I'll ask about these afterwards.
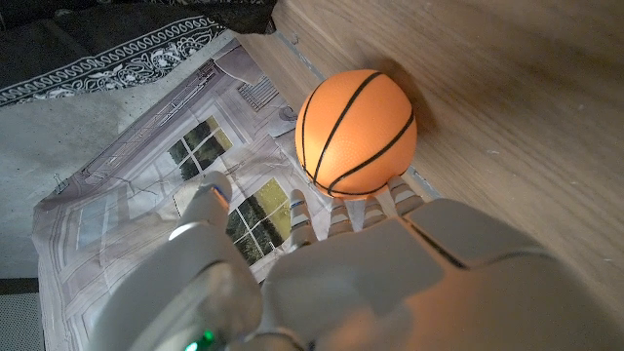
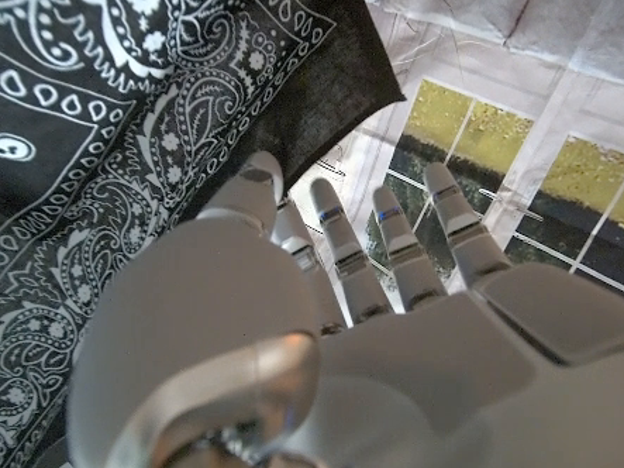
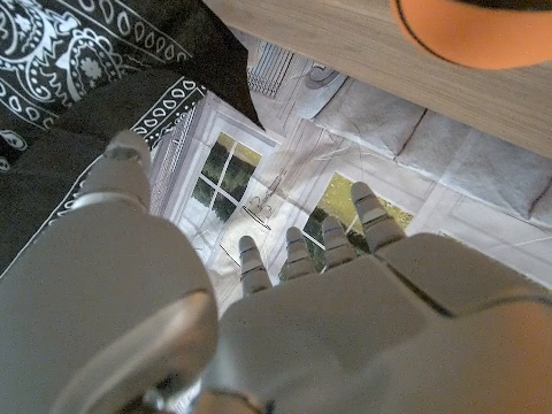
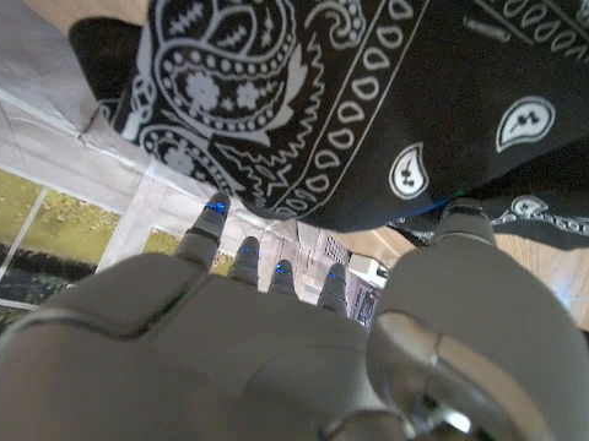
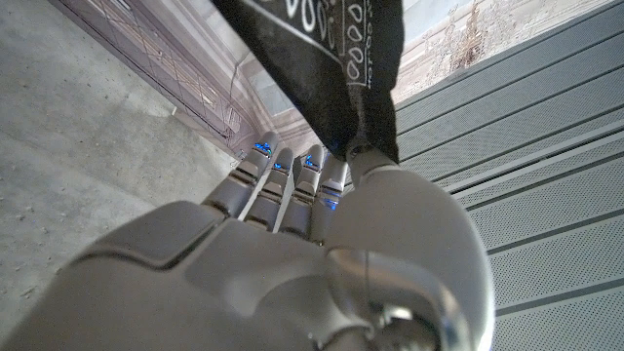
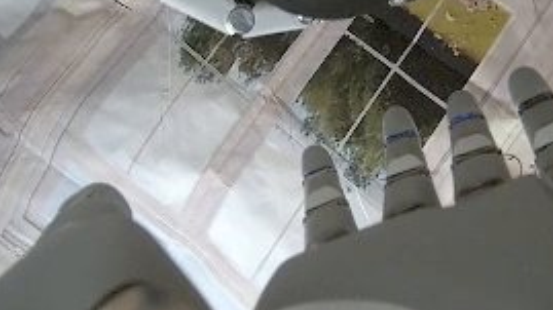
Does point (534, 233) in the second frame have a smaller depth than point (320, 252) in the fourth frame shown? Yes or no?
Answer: Yes.
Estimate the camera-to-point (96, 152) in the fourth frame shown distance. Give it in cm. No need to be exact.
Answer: 37 centimetres.
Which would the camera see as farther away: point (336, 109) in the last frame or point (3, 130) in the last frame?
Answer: Point (3, 130) in the last frame.
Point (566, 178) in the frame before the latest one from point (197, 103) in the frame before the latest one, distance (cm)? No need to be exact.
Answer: 146 centimetres.
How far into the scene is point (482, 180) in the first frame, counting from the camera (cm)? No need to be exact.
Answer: 18 centimetres.
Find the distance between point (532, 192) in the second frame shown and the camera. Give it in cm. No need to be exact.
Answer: 38 centimetres.
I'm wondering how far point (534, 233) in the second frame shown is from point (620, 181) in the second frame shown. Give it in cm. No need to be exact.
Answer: 10 centimetres.
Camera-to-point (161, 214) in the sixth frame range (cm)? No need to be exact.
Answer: 60 centimetres.
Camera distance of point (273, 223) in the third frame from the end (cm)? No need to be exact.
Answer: 55 centimetres.
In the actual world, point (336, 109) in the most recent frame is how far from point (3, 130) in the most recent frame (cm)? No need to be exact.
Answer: 44 centimetres.
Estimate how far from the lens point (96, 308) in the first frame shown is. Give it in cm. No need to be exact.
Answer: 52 centimetres.
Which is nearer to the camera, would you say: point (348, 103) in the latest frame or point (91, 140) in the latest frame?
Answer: Point (348, 103) in the latest frame.
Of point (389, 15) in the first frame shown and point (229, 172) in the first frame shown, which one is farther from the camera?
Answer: Point (229, 172) in the first frame shown.
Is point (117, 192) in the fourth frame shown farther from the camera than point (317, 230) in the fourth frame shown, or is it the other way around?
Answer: Point (317, 230) in the fourth frame shown.
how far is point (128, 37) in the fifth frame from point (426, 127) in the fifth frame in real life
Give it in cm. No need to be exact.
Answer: 145 centimetres.
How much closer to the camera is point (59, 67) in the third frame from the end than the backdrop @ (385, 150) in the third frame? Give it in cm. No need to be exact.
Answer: 11 centimetres.
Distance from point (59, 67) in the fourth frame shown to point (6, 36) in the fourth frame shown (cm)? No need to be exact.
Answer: 4 centimetres.
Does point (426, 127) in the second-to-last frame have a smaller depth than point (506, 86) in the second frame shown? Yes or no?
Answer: No.
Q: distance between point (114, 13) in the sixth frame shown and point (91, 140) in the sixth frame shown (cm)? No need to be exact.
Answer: 16 centimetres.
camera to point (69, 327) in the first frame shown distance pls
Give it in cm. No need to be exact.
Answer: 53 centimetres.
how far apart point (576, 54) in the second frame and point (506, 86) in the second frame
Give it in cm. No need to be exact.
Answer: 7 centimetres.
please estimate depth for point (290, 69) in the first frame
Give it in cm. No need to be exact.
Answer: 45 centimetres.
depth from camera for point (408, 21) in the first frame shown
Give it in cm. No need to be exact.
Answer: 16 centimetres.
